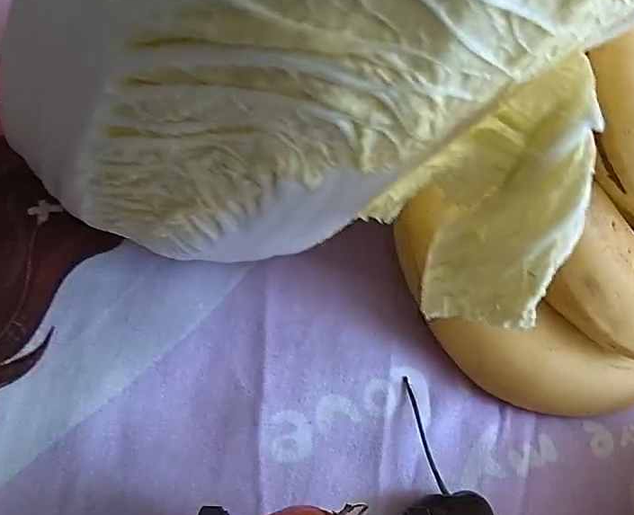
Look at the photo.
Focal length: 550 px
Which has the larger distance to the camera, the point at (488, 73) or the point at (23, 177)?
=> the point at (23, 177)
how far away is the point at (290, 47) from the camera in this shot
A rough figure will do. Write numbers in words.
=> three inches
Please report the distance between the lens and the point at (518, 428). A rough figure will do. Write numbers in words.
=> seven inches
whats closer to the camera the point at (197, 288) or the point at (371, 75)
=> the point at (371, 75)
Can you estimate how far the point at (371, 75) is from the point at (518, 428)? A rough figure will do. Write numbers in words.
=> six inches
